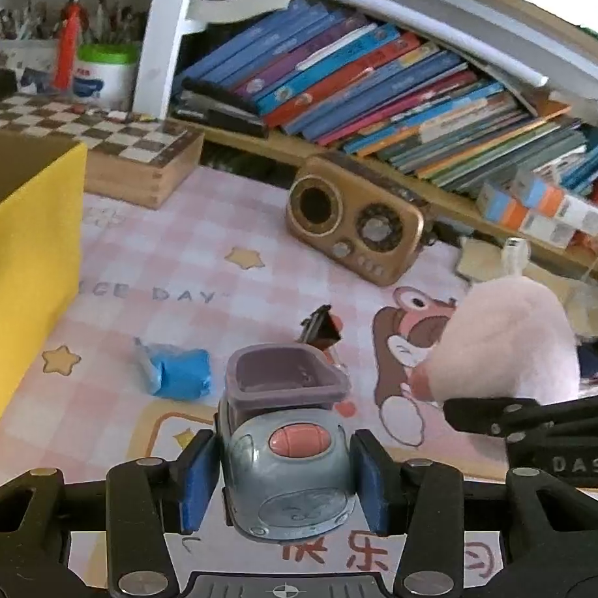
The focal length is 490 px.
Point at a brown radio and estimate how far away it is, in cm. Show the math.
Position in the image: (355, 229)
Opposite edges: (292, 183), (416, 257)
Apparent size = √((416 − 292)² + (257 − 183)²) = 144 px
True size ≈ 13.8 cm
Depth = focal length × true size ÷ apparent size = 490 × 13.8 ÷ 144 = 47.0 cm
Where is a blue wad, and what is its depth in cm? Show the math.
Position in the image: (177, 372)
Opposite edges: (169, 399), (177, 346)
Apparent size = √((177 − 169)² + (399 − 346)²) = 54 px
True size ≈ 3.2 cm
Depth = focal length × true size ÷ apparent size = 490 × 3.2 ÷ 54 = 29.0 cm
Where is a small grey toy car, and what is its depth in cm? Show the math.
Position in the image: (284, 460)
Opposite edges: (221, 446), (348, 439)
Apparent size = √((348 − 221)² + (446 − 439)²) = 127 px
True size ≈ 3.5 cm
Depth = focal length × true size ÷ apparent size = 490 × 3.5 ÷ 127 = 13.5 cm
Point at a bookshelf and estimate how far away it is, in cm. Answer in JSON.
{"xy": [417, 89], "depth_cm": 57.2}
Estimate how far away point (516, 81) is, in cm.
55.0
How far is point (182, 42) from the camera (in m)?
0.541
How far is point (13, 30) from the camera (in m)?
0.608
